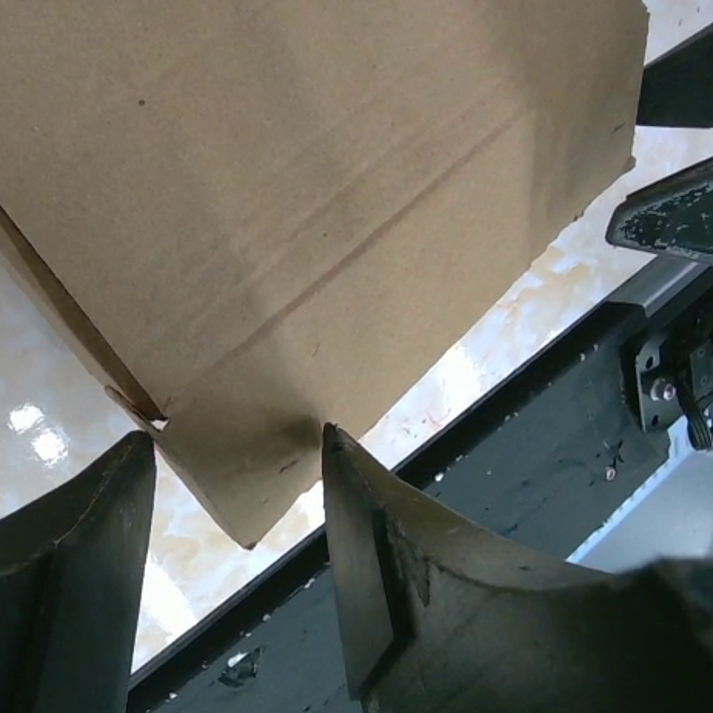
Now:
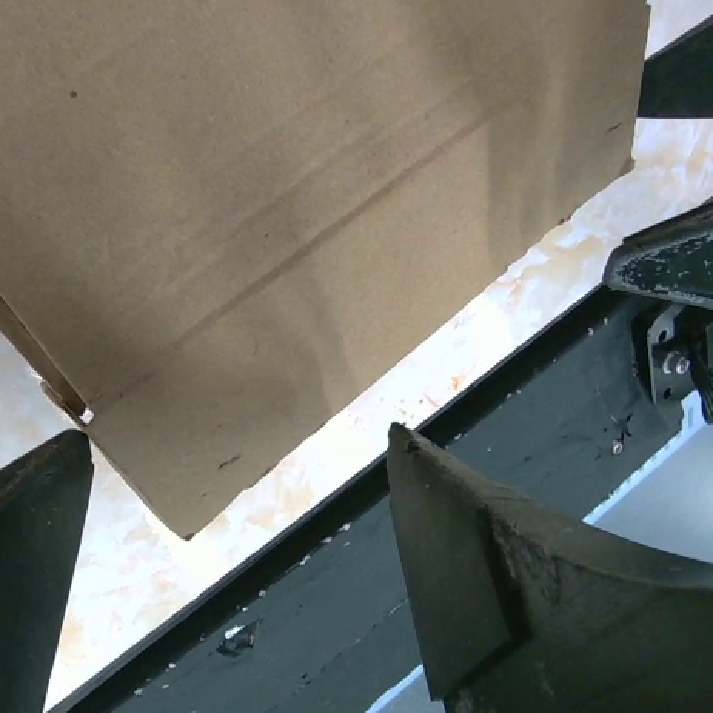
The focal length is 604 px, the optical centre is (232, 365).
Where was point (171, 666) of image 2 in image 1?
[172, 696]
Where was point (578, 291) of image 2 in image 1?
[569, 317]
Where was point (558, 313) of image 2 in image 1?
[552, 337]
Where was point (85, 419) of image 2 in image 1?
moved
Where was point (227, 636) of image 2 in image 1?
[230, 664]
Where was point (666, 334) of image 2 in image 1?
[652, 362]
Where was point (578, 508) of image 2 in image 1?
[573, 536]
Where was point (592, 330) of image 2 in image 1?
[583, 355]
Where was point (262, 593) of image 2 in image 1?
[266, 618]
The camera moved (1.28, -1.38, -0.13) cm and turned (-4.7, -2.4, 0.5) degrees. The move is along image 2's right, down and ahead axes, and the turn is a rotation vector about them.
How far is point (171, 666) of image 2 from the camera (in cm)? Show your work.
In image 1: (172, 696)
Lens distortion: small
With the camera's turn undone = (172, 696) rotated by (4.7, 2.4, -0.5) degrees = (202, 634)
Shift in y = 634 − 666 = -32 px
Pixels from centre = 634 − 365 = 269 px
Depth = (focal length × move down − pixels from centre × move ahead) / shift = (604 × (-1.38) − 269 × (-0.13)) / (-32) = (-833.52 − (-34.97)) / (-32) = -798.55 / (-32) = 25.0 cm
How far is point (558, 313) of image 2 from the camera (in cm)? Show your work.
In image 1: (552, 337)
Lens distortion: small
With the camera's turn undone = (552, 337) rotated by (4.7, 2.4, -0.5) degrees = (587, 283)
Shift in y = 283 − 313 = -30 px
Pixels from centre = 283 − 365 = -82 px
Depth = (focal length × move down − pixels from centre × move ahead) / shift = (604 × (-1.38) − (-82) × (-0.13)) / (-30) = (-833.52 − 10.66) / (-30) = -844.18 / (-30) = 28.1 cm
